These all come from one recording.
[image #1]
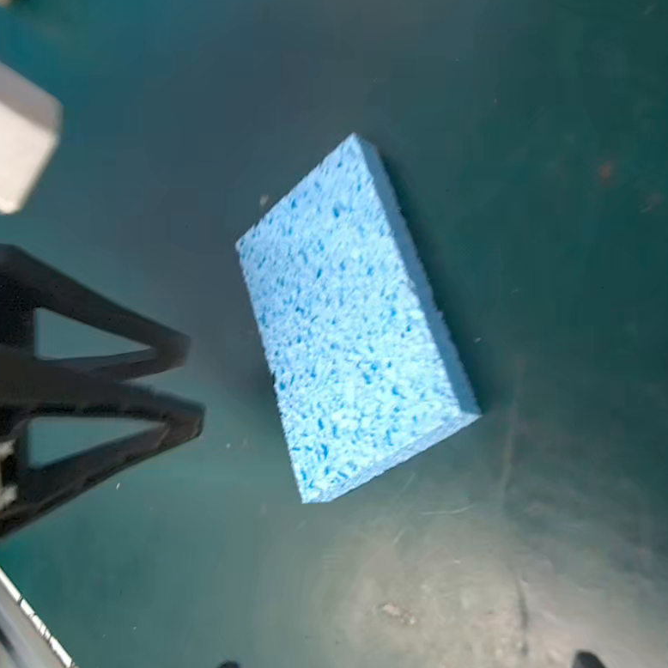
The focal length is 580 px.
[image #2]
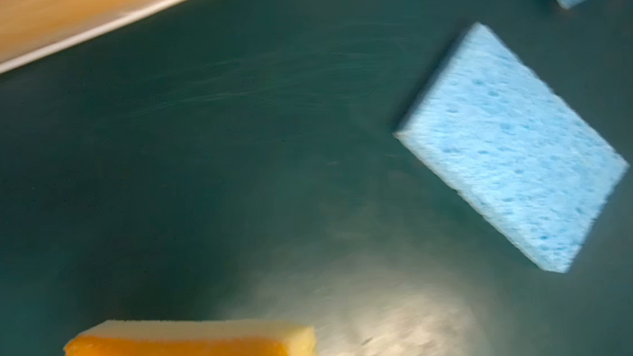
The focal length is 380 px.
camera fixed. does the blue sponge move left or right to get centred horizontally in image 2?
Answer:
left
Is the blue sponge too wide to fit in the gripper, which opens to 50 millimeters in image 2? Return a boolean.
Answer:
true
